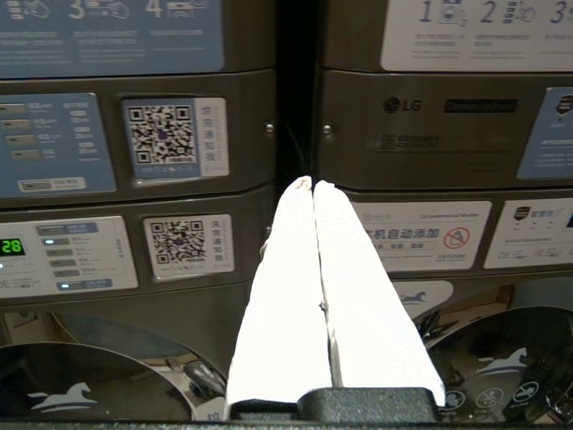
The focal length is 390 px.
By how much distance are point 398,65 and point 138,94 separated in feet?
0.83

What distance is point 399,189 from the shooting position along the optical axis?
45.8 cm

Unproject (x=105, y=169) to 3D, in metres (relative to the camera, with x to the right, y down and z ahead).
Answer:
(-0.189, -0.047, 0.403)

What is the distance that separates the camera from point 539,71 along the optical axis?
1.326 ft

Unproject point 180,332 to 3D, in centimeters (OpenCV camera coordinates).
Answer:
(-14.9, 16.4, 54.3)

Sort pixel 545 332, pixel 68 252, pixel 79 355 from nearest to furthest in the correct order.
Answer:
1. pixel 68 252
2. pixel 79 355
3. pixel 545 332

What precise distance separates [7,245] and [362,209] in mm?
411

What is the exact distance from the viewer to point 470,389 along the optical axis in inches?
27.39

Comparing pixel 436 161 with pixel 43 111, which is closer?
pixel 43 111

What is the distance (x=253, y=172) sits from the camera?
0.45 meters

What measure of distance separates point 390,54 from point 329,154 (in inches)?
4.79

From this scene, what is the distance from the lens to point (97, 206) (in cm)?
42.4

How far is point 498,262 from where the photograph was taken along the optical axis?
0.53 meters

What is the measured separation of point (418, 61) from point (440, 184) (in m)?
0.14

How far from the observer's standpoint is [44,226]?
1.397 feet

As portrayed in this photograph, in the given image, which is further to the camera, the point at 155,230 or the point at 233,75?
the point at 155,230

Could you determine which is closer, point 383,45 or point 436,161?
point 383,45

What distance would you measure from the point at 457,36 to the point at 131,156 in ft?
1.13

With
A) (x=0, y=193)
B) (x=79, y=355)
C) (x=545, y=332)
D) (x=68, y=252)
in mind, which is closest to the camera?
(x=0, y=193)

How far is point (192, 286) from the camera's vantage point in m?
0.51

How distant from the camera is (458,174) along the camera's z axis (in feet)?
1.49

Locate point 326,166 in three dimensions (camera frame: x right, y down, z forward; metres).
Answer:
(0.046, -0.056, 0.460)

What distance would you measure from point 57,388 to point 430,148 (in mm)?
631
